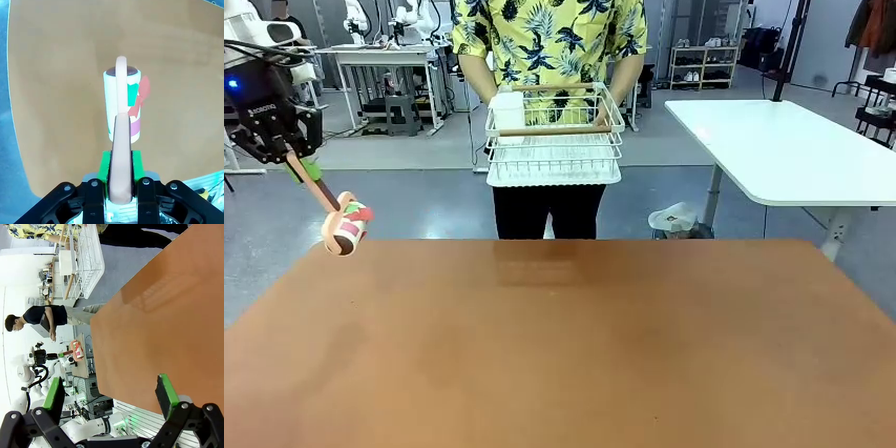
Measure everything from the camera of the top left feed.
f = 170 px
- What's the camera depth reading for the surface at [96, 126] (centimetres)?
- 42.3 cm.
- the depth at the surface at [173, 23] (centimetres)?
- 37.4 cm.
- Answer this for the image: the lint roller near [112, 103] closer to the camera than the table near [196, 93]? Return a boolean.
- True
